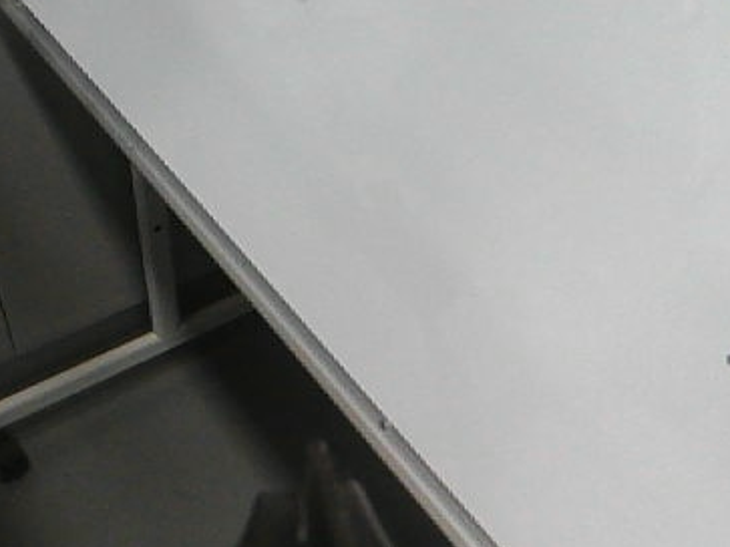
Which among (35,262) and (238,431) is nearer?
(35,262)

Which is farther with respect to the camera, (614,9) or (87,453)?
(87,453)

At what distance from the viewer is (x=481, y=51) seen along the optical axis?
48.9cm

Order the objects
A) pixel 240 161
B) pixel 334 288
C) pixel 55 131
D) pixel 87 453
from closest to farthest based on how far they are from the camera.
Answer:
1. pixel 334 288
2. pixel 240 161
3. pixel 55 131
4. pixel 87 453

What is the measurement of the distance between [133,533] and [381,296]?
0.83 meters

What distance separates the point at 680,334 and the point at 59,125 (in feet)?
2.61

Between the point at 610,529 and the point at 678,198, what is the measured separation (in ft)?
0.47

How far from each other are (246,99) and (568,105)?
0.22m

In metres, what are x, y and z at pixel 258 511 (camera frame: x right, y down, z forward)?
(-0.011, 0.025, 0.104)

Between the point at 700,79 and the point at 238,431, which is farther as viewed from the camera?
the point at 238,431

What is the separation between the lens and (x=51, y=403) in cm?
129.2

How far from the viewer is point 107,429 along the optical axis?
4.405 feet

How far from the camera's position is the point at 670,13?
42.7 centimetres

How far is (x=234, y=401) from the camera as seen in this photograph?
54.69 inches

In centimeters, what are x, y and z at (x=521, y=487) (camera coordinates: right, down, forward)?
(7.2, 9.9, 46.5)

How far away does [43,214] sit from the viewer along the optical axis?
1.12 metres

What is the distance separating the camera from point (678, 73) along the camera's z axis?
1.389 feet

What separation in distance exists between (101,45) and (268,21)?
0.17 meters

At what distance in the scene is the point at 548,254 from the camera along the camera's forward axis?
460mm

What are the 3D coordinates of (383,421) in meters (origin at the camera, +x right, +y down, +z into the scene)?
(0.009, 0.078, 0.521)

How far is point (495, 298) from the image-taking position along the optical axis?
18.79 inches

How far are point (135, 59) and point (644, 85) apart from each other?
1.215 ft

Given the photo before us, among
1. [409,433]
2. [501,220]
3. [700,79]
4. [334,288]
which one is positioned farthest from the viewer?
[334,288]
